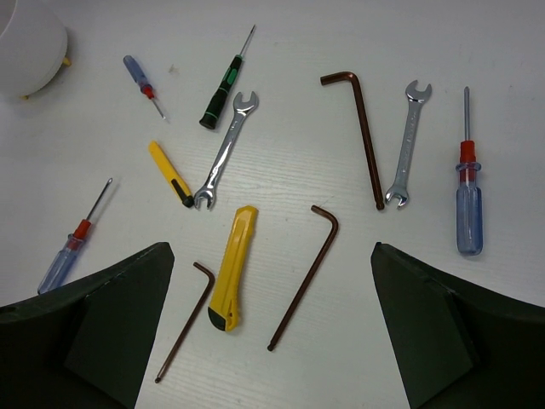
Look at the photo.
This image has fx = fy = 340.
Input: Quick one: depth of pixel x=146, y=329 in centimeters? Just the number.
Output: 12.1
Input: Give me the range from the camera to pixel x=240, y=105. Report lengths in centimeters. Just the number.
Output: 39.0
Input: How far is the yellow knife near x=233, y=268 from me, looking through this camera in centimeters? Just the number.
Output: 33.6
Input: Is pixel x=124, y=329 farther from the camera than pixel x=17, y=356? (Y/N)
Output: Y.
